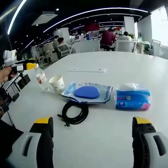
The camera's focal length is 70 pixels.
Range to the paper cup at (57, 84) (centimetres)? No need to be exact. 35 cm
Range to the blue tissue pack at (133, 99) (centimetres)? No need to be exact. 22 cm
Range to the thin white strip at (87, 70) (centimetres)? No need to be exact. 56 cm
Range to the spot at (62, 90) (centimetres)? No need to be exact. 39 cm
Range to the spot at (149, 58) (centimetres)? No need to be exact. 64 cm
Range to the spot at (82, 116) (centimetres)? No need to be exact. 25 cm
